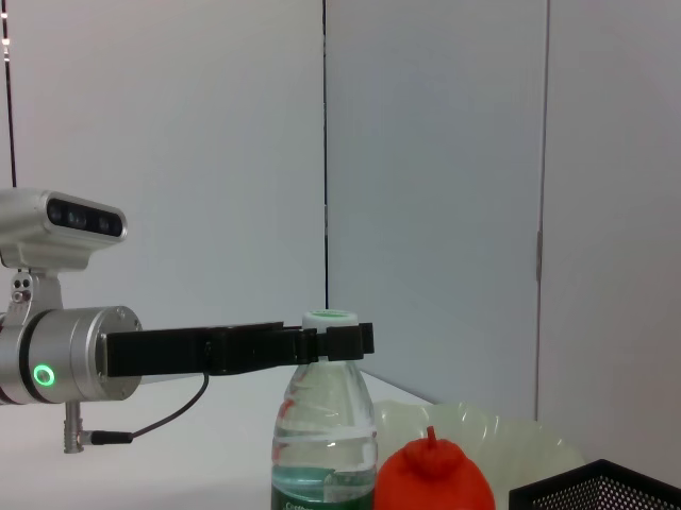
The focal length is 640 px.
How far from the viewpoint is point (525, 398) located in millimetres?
644

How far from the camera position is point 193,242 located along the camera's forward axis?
2.817 ft

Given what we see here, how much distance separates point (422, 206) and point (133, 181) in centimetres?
36.4

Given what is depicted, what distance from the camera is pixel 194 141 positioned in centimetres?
84.6

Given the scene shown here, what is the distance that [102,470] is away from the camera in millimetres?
583

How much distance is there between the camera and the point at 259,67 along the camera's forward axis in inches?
34.60

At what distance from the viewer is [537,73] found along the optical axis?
0.603 meters

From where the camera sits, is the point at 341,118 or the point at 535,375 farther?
the point at 341,118

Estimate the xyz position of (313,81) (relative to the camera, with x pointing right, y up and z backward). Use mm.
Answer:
(-49, 250, -920)

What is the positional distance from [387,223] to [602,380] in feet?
1.133

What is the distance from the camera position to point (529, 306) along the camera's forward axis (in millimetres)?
630

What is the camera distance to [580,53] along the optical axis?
56.1 cm

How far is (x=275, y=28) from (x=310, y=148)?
0.550 ft

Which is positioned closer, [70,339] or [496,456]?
[70,339]

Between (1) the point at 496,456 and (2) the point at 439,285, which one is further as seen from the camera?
(2) the point at 439,285

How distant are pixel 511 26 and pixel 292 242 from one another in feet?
1.423

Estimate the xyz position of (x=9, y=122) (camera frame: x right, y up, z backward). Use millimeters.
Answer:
(-388, 153, -745)

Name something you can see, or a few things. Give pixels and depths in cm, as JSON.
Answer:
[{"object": "pale panelled wall", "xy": [426, 159], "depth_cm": 75.1}, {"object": "orange", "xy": [436, 479], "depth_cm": 44.2}]
